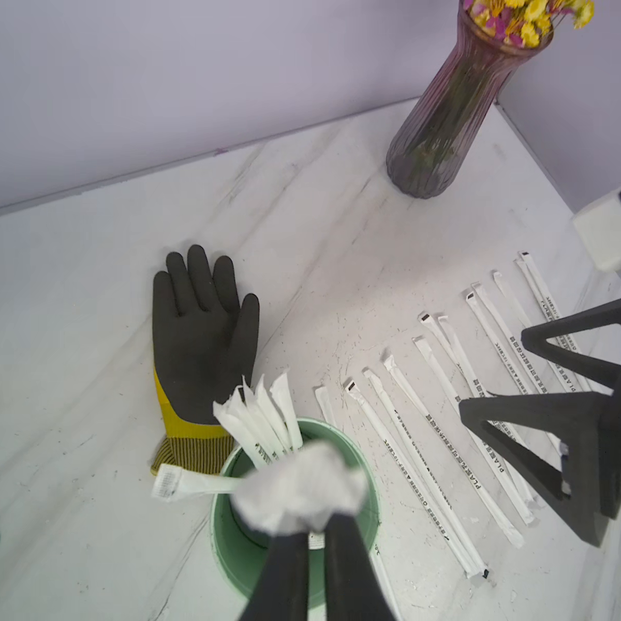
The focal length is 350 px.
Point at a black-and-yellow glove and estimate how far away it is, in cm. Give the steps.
Pixel: (206, 330)
Edge pixels: (154, 360), (254, 360)
Span in pixels = 254 − 154 = 100 px
Actual span ≈ 10.3 cm
Distance from the camera = focal length × actual span / span in pixels = 350 × 10.3 / 100 = 36.1 cm
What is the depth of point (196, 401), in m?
0.355
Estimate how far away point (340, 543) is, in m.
0.072
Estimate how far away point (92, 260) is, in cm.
40.4
